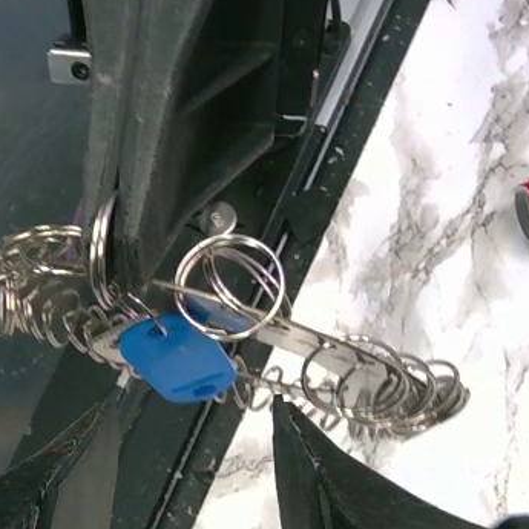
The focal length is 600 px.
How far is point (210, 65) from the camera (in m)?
0.140
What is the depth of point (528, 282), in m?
0.387
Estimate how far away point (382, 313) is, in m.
0.411
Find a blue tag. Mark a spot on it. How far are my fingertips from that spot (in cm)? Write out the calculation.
Where the fingertips would meet: at (194, 415), depth ≈ 14.9 cm
Blue tag: at (186, 364), depth ≈ 12.6 cm
Forward = object depth - fingertip depth = 12.6 - 14.9 = -2.3 cm
Right of the fingertips ≈ -0.1 cm
Down from the fingertips ≈ -1.4 cm
Distance = √(forward² + right² + down²) = √((-2.3)² + (-0.1)² + (-1.4)²) = 2.7 cm
